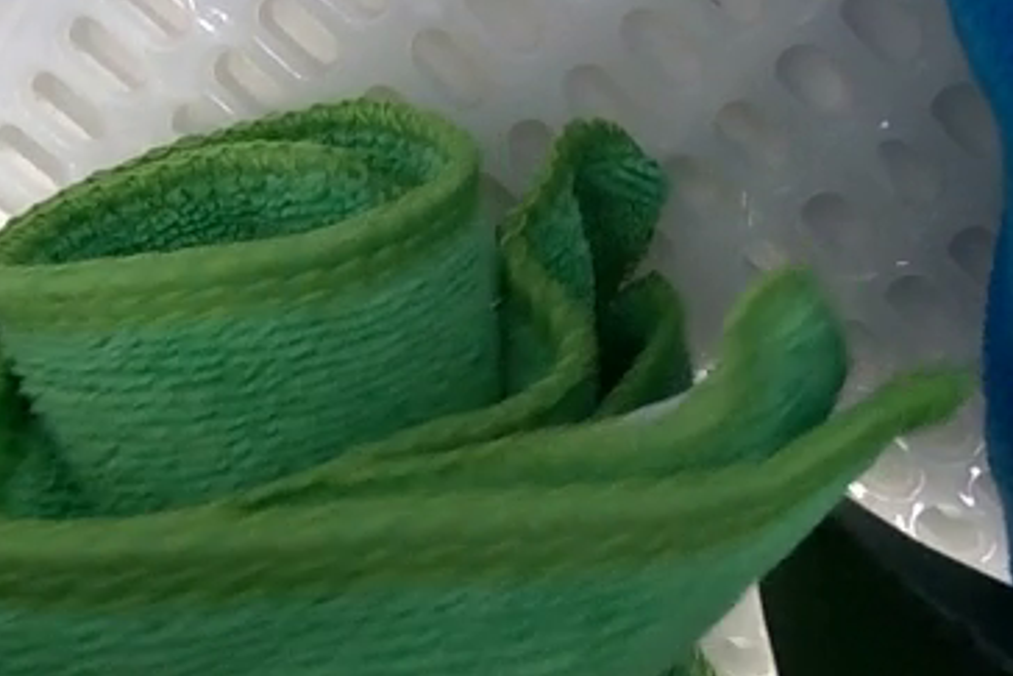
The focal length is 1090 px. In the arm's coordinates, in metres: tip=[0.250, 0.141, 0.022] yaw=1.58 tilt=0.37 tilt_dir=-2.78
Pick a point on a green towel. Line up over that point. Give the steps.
Green towel: at (288, 585)
Spot straight below the gripper: (470, 439)
Error right in the image ≈ 0.000 m
Error up in the image ≈ 0.040 m (measured parallel to the ground, though from here the point appears below the landing spot)
Image right, in the arm's axes = (cos(yaw), sin(yaw)) = (cos(1.58), sin(1.58)) = (-0.009, 1.000)
Image up, in the arm's axes = (-sin(yaw), cos(yaw)) = (-1.000, -0.009)
Move = error right × image right + error up × image up = 0.000 × (-0.009, 1.000) + 0.040 × (-1.000, -0.009) = (-0.040, 0.000) m
New position = tip + move = (0.250, 0.141) + (-0.040, 0.000) = (0.210, 0.141) m
Length of the move = √((-0.040)² + 0.000²) = 0.040 m
Lined up to begin with (within 0.02 m)? 0.040 ≥ 0.02, so no
